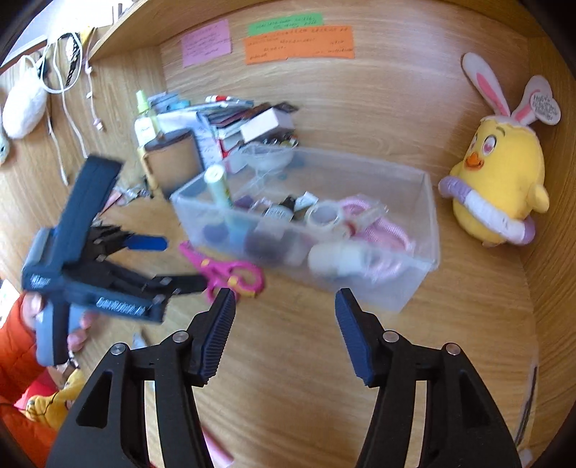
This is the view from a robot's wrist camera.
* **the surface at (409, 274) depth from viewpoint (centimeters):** 14
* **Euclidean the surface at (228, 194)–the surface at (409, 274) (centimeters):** 16
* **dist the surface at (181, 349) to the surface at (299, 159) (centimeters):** 28
